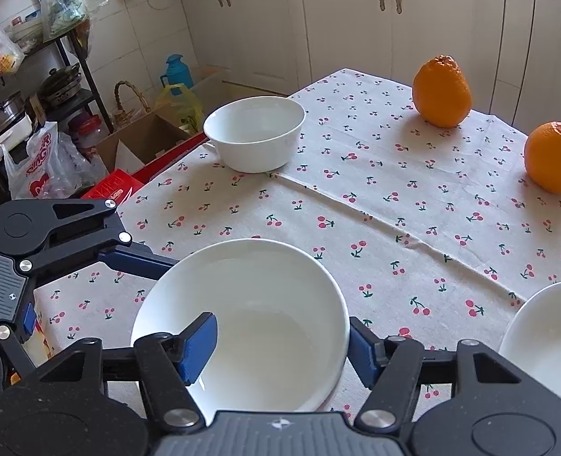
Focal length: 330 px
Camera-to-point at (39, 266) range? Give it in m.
0.140
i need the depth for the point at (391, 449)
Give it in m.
0.046
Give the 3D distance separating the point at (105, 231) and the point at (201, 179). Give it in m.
0.204
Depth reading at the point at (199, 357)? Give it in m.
0.109
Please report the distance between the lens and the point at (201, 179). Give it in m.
0.373
